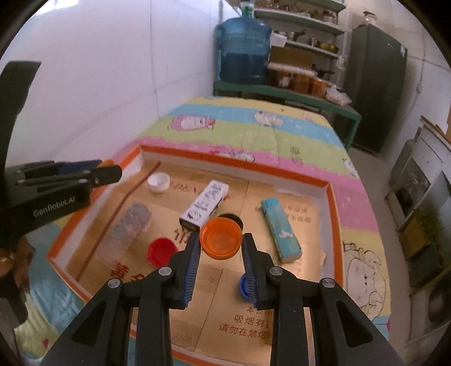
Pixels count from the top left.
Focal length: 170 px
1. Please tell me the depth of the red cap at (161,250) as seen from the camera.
15.7 centimetres
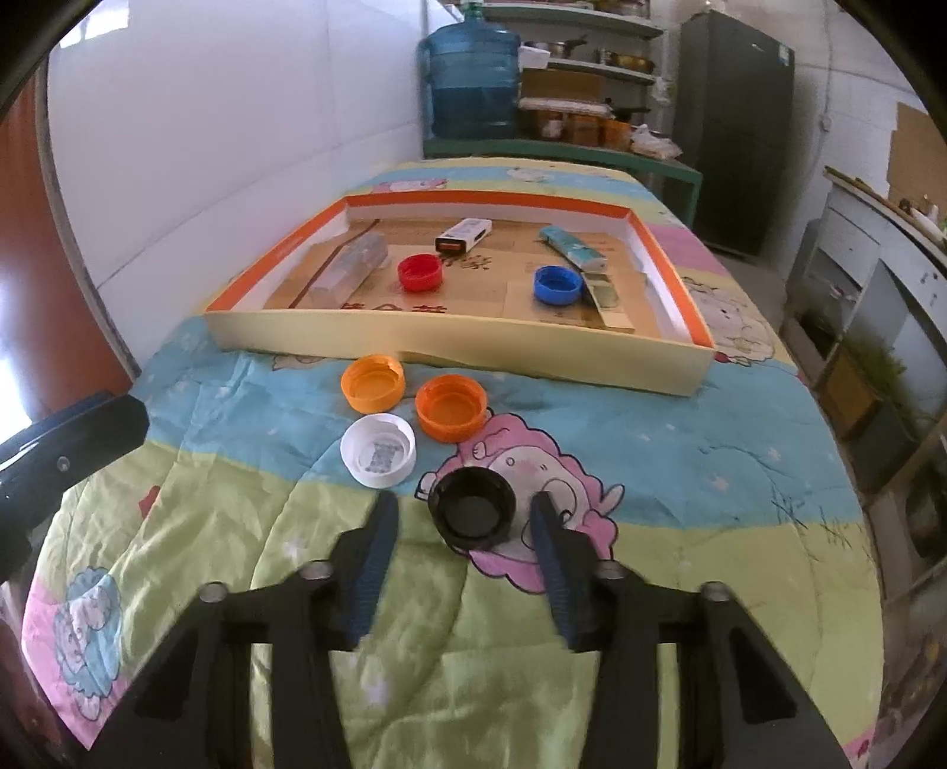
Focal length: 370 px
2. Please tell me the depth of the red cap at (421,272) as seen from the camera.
24.5 centimetres
